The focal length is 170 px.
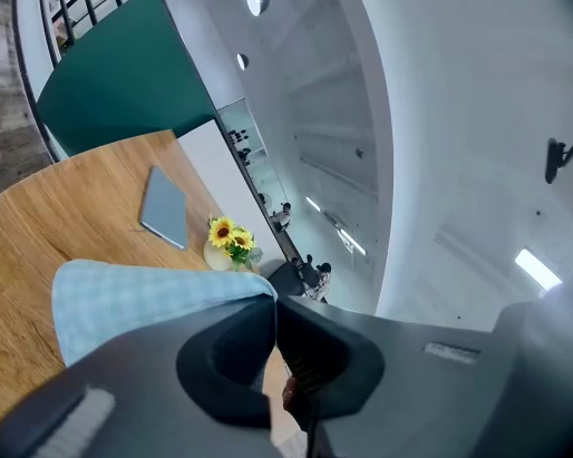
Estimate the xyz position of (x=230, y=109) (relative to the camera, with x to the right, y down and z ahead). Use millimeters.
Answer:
(-1935, -4117, 4776)

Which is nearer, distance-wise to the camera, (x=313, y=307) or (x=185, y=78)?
(x=313, y=307)

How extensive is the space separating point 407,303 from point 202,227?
541.1cm

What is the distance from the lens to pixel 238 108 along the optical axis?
4.824m

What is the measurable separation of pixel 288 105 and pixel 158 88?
5.366 meters

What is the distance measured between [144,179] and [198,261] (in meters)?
0.272

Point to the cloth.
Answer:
[133,301]

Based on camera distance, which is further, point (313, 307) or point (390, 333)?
point (313, 307)

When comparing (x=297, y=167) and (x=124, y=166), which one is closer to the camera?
(x=124, y=166)

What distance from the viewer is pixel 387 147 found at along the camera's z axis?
1.336 m

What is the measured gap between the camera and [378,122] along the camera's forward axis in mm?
1240

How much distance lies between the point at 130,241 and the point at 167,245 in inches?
4.28

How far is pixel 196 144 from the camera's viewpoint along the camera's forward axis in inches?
26.63

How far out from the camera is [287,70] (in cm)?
337.4

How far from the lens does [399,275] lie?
292.3 cm

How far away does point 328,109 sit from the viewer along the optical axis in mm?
3320

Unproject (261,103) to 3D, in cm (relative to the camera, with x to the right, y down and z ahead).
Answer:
(-76.8, -398.9, 442.7)

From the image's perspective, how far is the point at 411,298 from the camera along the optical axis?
3.808 meters
